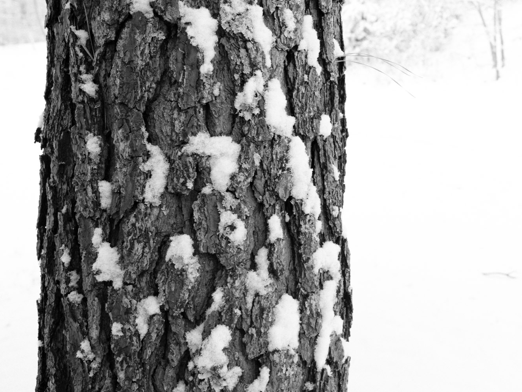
From this vantage point, how far off is the surface at column 112, row 229? [centimetres] Round it. 78
Estimate the distance between the camera and the snow clump at column 327, row 299. [centimetres] Round it. 83
What's the as-the-crow-flies distance from the surface at column 230, row 225 to the snow clump at column 327, row 299? [centimetres] Round it. 15
How far away does the surface at column 176, row 201 sit from the point where this was shot? [centimetres] Round it. 77
how far apart the surface at column 176, row 201 and the surface at column 207, row 327
[centimetres] Round it. 14
